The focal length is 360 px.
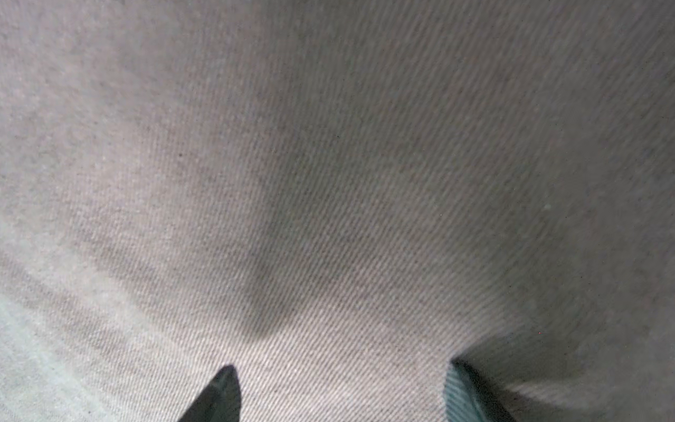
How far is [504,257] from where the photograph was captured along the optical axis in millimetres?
79

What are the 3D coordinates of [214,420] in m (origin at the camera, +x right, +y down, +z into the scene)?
(-0.026, 0.041, 0.078)

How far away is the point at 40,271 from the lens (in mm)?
137

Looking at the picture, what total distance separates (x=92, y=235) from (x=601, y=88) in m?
0.143

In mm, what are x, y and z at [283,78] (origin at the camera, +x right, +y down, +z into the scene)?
(-12, -28, 78)

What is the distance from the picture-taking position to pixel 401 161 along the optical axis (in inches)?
3.07

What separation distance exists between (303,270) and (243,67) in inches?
2.01

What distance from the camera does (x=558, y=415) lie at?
0.305ft

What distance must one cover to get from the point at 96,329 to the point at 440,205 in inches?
5.47

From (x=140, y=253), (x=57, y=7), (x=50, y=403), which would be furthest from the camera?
(x=50, y=403)

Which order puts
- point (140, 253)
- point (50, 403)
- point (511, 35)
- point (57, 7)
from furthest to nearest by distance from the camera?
1. point (50, 403)
2. point (140, 253)
3. point (57, 7)
4. point (511, 35)

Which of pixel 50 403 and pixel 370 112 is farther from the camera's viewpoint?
pixel 50 403

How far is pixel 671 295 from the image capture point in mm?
72

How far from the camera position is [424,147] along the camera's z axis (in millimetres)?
75

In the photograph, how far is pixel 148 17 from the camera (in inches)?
3.18

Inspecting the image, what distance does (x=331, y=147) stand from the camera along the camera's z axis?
82 millimetres

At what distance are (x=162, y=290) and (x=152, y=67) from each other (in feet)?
0.223

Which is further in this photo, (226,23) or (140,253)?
(140,253)

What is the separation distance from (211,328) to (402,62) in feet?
0.322

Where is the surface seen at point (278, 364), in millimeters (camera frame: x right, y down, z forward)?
(-19, 45, 117)

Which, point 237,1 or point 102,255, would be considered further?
point 102,255

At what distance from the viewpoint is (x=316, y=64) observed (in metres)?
0.074

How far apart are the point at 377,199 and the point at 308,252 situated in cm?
2.5
